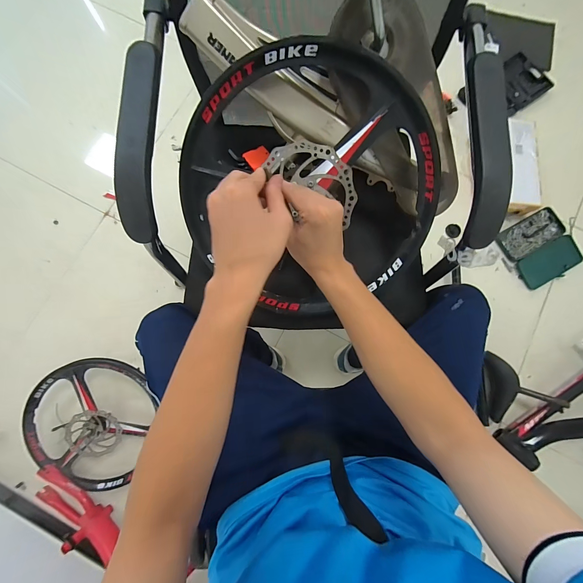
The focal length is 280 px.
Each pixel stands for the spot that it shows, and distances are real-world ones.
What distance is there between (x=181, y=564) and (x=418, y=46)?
0.663 m

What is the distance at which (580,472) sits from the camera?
948 millimetres

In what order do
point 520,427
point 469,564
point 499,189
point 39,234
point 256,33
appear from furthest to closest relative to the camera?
point 39,234 → point 520,427 → point 256,33 → point 499,189 → point 469,564

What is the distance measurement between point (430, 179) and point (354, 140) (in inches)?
5.18

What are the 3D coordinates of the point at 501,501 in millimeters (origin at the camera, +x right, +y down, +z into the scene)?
(173, 173, 227)

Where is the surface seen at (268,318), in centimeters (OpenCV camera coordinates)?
(-4.7, 5.5, 56.6)

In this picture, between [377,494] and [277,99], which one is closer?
[377,494]

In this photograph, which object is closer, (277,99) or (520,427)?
(277,99)

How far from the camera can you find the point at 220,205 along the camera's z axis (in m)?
0.252

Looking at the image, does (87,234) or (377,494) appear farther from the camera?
(87,234)

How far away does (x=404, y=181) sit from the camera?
1.591 ft

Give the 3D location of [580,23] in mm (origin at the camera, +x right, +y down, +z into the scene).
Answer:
(1413, -1310, 1346)

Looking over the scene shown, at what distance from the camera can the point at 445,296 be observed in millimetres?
515

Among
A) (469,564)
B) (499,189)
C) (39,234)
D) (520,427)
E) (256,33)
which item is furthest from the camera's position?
(39,234)

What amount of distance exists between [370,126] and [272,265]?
0.291m

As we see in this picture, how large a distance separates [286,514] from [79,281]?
111.2 centimetres

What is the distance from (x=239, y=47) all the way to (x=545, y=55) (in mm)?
1424

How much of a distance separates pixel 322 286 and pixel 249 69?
33.6cm

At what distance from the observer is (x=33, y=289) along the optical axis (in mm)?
1012

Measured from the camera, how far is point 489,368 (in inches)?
37.18

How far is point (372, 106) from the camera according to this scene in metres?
0.401

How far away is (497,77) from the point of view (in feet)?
1.227

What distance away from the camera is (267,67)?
40.0cm
